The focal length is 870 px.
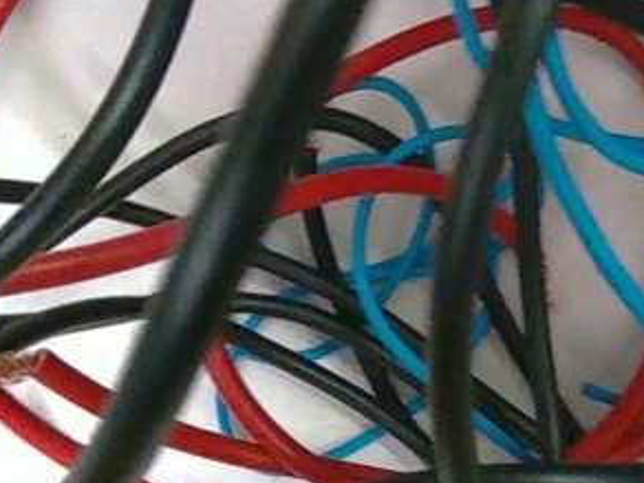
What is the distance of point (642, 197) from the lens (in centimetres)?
12.4

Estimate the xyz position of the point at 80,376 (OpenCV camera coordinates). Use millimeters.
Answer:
(-35, 20, 126)

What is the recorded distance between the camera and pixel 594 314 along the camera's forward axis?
0.126m

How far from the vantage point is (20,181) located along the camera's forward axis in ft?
0.442

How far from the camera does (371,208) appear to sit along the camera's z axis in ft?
0.422

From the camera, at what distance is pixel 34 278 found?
3.90 inches

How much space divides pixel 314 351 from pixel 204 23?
5.2 cm

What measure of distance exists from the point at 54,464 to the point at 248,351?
0.133ft

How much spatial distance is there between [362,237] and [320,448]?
0.111ft

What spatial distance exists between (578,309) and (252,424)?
0.050m

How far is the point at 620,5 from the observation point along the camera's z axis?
0.317 feet

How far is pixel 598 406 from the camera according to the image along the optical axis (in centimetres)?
12.6

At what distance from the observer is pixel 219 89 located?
0.133 meters

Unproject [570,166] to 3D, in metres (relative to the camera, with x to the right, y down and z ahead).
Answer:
(0.036, -0.011, 0.125)

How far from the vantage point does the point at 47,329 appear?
0.108 m

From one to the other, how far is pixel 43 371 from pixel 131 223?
2.6cm

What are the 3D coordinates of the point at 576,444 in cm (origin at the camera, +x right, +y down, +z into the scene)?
(3.6, 2.8, 11.9)
